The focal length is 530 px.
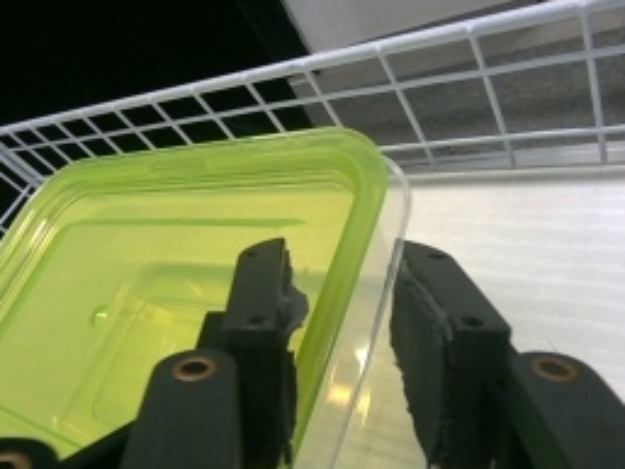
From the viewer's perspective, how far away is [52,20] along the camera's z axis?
1165 mm

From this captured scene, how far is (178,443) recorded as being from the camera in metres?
0.057

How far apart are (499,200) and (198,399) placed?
12.2cm

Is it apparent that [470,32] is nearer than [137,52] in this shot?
Yes

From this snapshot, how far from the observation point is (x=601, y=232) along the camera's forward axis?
0.138 metres

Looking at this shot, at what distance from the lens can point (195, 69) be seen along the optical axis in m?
1.393

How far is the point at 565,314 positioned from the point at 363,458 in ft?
0.199

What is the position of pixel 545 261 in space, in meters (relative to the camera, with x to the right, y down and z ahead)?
(0.061, 0.007, 0.140)

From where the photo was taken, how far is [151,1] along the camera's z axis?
4.144ft

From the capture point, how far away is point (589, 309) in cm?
12.7

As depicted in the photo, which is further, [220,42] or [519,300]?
[220,42]

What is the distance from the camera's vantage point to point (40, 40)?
3.777 ft

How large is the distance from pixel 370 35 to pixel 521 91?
631mm

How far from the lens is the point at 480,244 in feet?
0.503

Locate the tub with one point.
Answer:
[144, 326]

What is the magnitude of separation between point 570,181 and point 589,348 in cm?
5.2

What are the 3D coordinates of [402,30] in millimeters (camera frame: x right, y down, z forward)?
(286, -652, 1721)

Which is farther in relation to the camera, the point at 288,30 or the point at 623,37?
the point at 288,30
